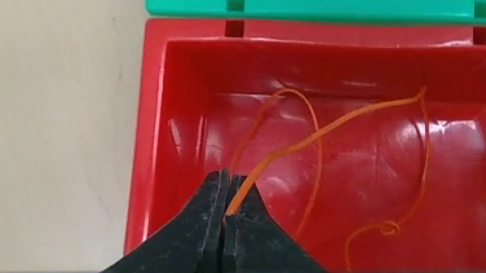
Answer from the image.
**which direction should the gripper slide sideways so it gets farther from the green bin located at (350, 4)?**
left

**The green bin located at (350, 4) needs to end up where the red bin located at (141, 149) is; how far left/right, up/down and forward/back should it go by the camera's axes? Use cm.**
left 7.6 cm; down 5.3 cm; forward 0.0 cm

